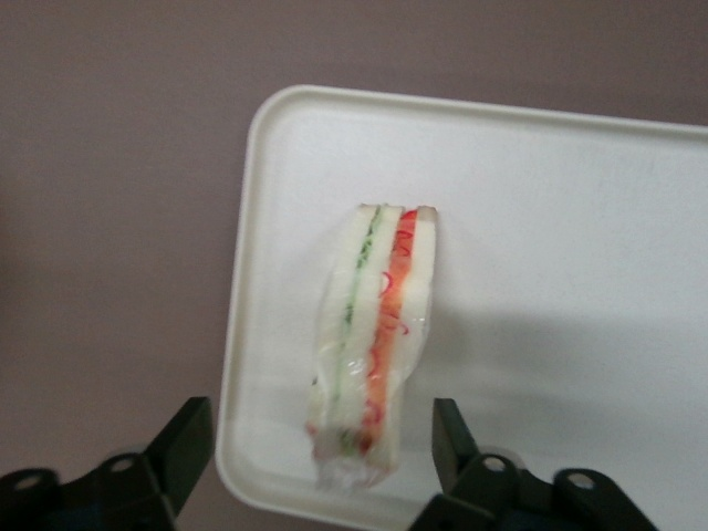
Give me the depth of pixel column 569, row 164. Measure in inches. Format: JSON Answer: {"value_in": 9.7}
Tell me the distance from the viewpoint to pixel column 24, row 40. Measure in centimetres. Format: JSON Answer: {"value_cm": 28.5}
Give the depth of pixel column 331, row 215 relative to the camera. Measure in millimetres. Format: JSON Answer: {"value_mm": 267}
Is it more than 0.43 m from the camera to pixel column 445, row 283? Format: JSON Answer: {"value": false}
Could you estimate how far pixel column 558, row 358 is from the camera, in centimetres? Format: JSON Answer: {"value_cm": 25.7}
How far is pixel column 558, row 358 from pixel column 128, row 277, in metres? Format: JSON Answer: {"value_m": 0.283}
